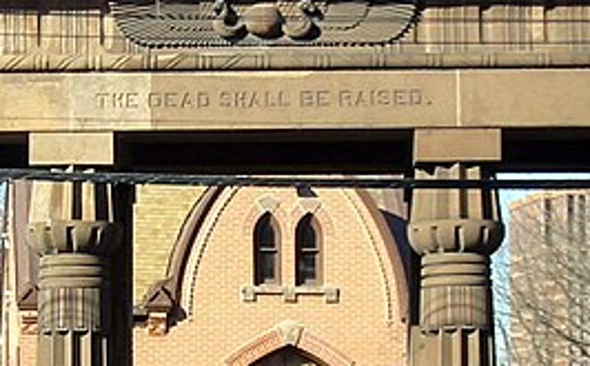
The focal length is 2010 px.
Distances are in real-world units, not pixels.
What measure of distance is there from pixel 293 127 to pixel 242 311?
16010mm

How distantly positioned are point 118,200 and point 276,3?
10.3ft

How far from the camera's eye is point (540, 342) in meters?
67.8

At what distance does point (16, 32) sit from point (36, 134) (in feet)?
3.99

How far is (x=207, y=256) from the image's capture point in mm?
39085

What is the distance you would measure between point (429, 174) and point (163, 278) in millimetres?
16627

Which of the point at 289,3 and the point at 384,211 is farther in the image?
the point at 384,211

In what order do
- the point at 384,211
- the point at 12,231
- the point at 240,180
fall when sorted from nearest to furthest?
the point at 240,180 < the point at 384,211 < the point at 12,231

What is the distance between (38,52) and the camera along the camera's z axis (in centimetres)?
2318

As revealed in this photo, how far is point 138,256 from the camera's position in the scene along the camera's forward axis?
130ft

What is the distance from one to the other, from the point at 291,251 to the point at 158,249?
2.65m

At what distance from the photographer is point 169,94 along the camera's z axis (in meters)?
23.0

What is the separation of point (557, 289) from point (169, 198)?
27956 millimetres

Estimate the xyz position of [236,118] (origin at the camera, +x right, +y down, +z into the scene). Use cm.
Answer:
(-67, -74, 2301)

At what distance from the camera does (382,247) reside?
39.5 metres

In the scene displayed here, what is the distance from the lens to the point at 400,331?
128ft

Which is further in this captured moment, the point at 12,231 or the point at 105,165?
the point at 12,231

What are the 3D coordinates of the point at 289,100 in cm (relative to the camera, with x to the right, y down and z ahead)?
(-6, -94, 2305)

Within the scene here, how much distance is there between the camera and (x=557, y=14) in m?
23.2

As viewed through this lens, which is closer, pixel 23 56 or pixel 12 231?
pixel 23 56

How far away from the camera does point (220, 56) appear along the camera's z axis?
2306 centimetres

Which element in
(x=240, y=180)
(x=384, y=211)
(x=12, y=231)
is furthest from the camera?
(x=12, y=231)

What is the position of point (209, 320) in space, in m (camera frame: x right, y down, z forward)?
(-1.65, 2.65, 38.64)
